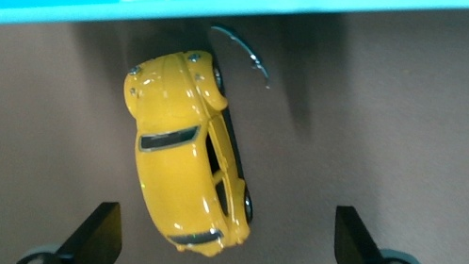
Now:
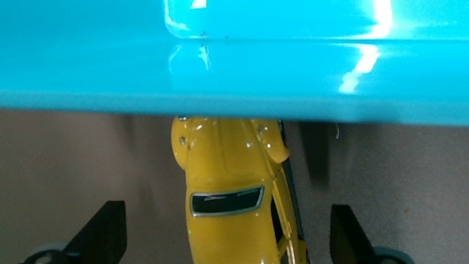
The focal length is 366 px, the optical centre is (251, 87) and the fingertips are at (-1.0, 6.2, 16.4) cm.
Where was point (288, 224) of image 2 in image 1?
[224, 160]
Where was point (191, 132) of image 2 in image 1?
[140, 84]
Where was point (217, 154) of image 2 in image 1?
[161, 101]
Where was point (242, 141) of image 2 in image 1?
[182, 90]
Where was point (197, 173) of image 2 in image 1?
[145, 118]
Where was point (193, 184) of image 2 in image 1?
[142, 127]
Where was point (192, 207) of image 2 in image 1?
[140, 146]
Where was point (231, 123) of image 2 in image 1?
[172, 76]
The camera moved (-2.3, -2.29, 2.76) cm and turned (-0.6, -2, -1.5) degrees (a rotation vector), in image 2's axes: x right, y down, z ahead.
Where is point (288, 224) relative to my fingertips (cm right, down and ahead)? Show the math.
In image 1: (224, 160)
Lens distortion: small
Without the rotation = (224, 160) rotated by (0.6, 2, 1.5) degrees = (235, 155)
Parallax in y = 155 - 224 = -69 px
Pixels from centre = 155 - 87 = 68 px
Depth = (focal length × move down - pixels from centre × move ahead) / parallax = (366 × (-2.29) - 68 × 2.76) / (-69) = (-838.14 - 187.68) / (-69) = -1025.82 / (-69) = 14.9 cm
Right of the camera = (x - centre x) × depth / focal length = (288 - 251) × 14.9 / 366 = 1.5 cm
Down from the camera = (y - centre y) × depth / focal length = (224 - 87) × 14.9 / 366 = 5.6 cm
Offset = (right, down, depth) - fingertips = (1.5, 5.6, 14.9) - (-1.0, 6.2, 16.4) = (2.5, -0.6, -1.5) cm
Between the fingers? maybe
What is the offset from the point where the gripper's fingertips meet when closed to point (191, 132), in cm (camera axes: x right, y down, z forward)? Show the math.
In image 1: (140, 84)
Lens distortion: small
Without the rotation = (140, 84) rotated by (0.6, 2, 1.5) degrees = (154, 78)
Parallax in y = 78 - 132 = -54 px
Pixels from centre = 78 - 87 = -9 px
Depth = (focal length × move down - pixels from centre × move ahead) / parallax = (366 × (-2.29) - (-9) × 2.76) / (-54) = (-838.14 - (-24.84)) / (-54) = -813.3 / (-54) = 15.1 cm
Right of the camera = (x - centre x) × depth / focal length = (191 - 251) × 15.1 / 366 = -2.5 cm
Down from the camera = (y - centre y) × depth / focal length = (132 - 87) × 15.1 / 366 = 1.9 cm
Offset = (right, down, depth) - fingertips = (-2.5, 1.9, 15.1) - (-1.0, 6.2, 16.4) = (-1.5, -4.3, -1.3) cm
Between the fingers? no
